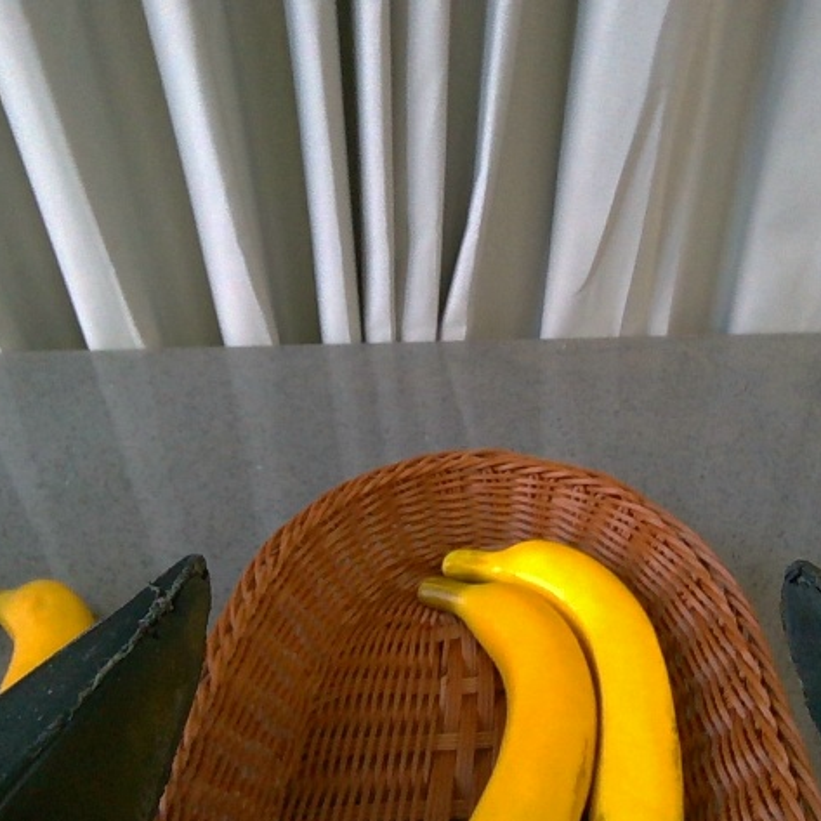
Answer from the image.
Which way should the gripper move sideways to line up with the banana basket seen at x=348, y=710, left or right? left
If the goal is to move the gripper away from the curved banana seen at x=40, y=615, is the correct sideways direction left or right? right
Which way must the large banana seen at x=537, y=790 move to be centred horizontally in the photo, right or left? left
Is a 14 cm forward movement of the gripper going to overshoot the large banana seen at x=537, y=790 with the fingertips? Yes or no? yes
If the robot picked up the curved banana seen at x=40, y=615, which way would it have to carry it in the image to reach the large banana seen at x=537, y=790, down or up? down
